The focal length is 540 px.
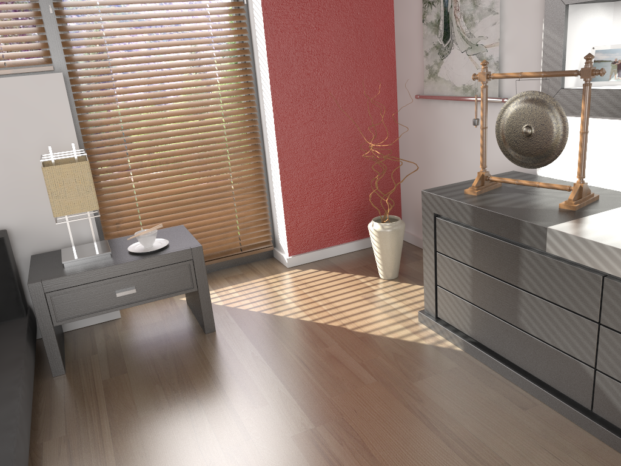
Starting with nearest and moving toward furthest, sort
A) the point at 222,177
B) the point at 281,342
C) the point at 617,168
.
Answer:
the point at 617,168, the point at 281,342, the point at 222,177

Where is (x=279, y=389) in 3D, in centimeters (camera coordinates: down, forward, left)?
(59, 201, 11)

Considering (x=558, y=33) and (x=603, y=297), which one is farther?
(x=558, y=33)

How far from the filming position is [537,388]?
5.96 ft

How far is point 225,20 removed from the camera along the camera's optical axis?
286 centimetres

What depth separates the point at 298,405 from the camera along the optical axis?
1914 millimetres

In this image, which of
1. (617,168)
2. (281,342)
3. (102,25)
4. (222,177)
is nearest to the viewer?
(617,168)

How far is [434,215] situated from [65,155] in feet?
5.11

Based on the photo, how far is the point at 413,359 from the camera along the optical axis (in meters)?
2.13

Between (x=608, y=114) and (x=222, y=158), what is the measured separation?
1923 millimetres

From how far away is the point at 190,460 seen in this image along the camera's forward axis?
5.55 ft

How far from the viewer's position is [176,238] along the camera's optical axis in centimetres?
251

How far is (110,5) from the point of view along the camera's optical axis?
2.61 m

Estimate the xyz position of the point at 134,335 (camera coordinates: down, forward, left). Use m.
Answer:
(0.48, 2.53, 0.83)

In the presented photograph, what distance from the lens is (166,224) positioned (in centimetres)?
301

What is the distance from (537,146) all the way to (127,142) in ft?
6.50

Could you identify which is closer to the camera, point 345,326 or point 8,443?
point 8,443

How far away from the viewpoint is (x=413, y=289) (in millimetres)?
2740

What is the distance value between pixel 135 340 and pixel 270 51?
1.61 metres

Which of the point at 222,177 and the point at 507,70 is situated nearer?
the point at 507,70

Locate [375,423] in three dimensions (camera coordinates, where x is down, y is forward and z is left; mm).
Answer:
(631, 1779, -214)

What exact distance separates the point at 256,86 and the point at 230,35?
30 cm

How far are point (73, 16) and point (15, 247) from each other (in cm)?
115
